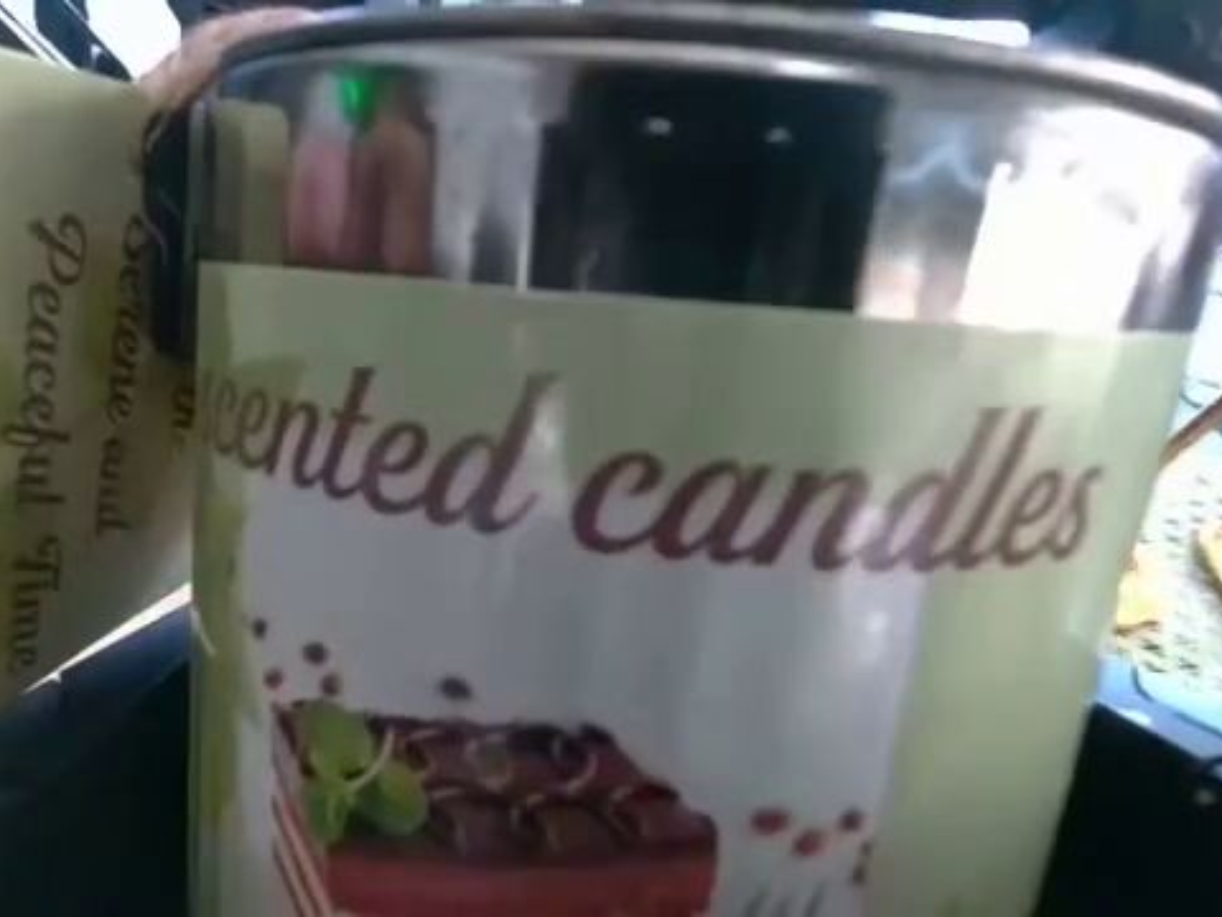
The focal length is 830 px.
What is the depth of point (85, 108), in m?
0.069
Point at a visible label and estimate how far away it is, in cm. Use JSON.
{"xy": [658, 564], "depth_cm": 5.1}
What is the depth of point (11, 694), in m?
0.076
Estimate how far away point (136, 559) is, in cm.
8.6
